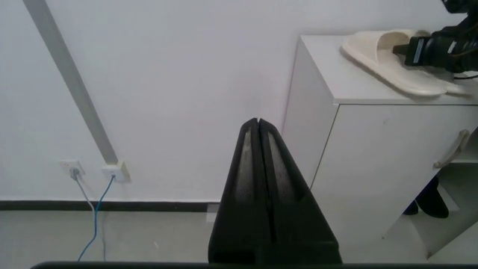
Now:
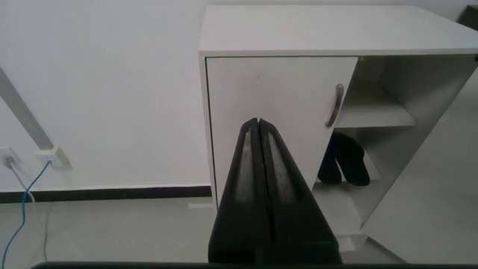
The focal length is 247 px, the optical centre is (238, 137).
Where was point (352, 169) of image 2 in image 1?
[426, 199]
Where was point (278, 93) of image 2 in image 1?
[399, 137]
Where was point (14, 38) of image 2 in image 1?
[105, 63]
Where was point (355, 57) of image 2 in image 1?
out of view
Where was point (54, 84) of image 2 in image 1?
[132, 104]
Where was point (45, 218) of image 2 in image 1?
[102, 227]
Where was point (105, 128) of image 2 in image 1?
[172, 146]
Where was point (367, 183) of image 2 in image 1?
[446, 215]
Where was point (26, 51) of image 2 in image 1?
[113, 74]
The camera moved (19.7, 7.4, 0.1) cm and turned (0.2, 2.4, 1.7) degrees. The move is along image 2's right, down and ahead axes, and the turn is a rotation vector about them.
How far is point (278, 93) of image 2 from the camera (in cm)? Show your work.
In image 1: (399, 137)
Lens distortion: small
With the camera's turn undone = (399, 137) rotated by (-0.2, -2.4, -1.7) degrees = (385, 133)
Shift in x = 385 − 278 = 107 px
Pixels from centre = 385 − 238 = 147 px
Depth = (focal length × move right − pixels from centre × move ahead) ÷ shift = (247 × 19.7 − 147 × 0.1) ÷ 107 = (4865.9 − 14.7) ÷ 107 = 4851.2 ÷ 107 = 45.3 cm
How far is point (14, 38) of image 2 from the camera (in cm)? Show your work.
In image 1: (105, 63)
Lens distortion: small
With the camera's turn undone = (105, 63) rotated by (-0.2, -2.4, -1.7) degrees = (89, 66)
Shift in x = 89 − 14 = 75 px
Pixels from centre = 89 − 238 = -149 px
Depth = (focal length × move right − pixels from centre × move ahead) ÷ shift = (247 × 19.7 − (-149) × 0.1) ÷ 75 = (4865.9 − (-14.9)) ÷ 75 = 4880.8 ÷ 75 = 65.1 cm
